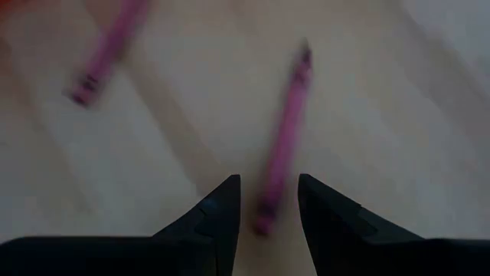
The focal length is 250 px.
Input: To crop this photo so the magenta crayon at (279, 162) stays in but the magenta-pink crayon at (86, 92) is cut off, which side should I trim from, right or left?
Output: left
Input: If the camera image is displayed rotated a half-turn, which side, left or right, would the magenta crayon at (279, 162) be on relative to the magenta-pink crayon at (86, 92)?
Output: left
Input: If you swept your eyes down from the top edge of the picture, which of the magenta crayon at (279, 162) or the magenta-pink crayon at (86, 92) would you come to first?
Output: the magenta-pink crayon
